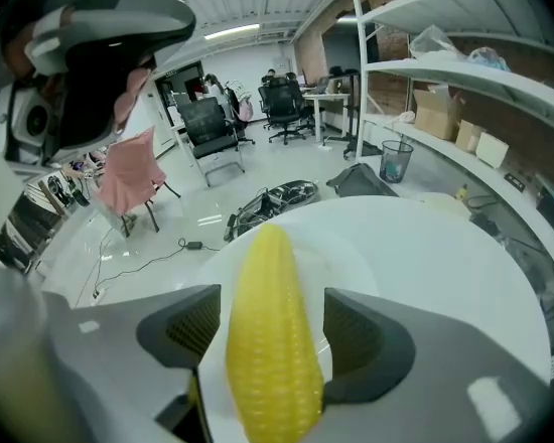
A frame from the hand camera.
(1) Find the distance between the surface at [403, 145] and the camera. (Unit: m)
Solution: Somewhere near 0.825 metres.
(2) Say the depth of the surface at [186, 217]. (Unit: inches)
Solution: Its depth is about 50.0 inches.
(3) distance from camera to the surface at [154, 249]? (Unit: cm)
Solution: Looks like 104.4 centimetres.
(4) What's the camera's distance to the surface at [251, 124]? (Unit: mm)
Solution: 4019 millimetres, roughly.
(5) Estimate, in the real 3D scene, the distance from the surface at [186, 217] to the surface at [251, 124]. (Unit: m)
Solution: That's roughly 4.003 metres.
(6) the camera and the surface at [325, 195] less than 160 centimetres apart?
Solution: yes
